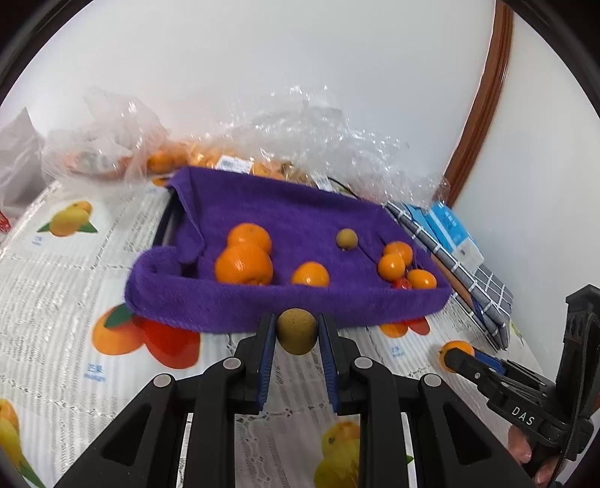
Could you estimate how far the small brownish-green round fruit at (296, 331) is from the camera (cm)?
about 11.4cm
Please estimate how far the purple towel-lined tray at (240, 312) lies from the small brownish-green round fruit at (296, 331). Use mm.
about 48mm
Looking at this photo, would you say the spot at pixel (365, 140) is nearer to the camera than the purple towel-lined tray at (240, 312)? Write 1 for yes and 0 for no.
0
